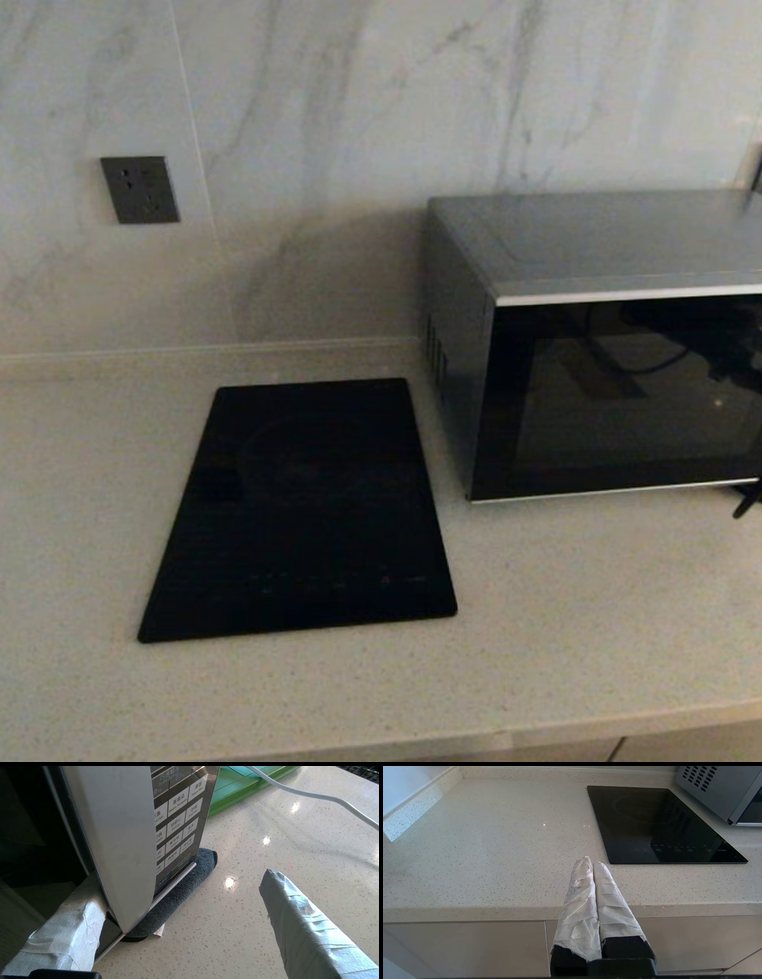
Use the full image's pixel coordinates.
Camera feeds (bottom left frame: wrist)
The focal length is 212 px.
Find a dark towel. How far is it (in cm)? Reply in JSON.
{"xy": [180, 891], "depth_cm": 25.5}
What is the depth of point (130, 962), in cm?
23.0
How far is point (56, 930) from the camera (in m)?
0.082
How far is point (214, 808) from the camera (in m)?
0.349
